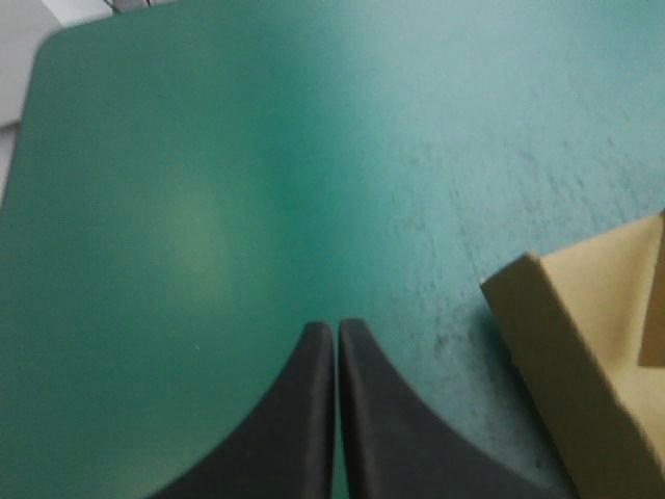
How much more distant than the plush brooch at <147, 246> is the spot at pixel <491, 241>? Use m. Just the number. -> Not in this picture
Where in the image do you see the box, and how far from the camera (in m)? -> <583, 364>, 0.209 meters
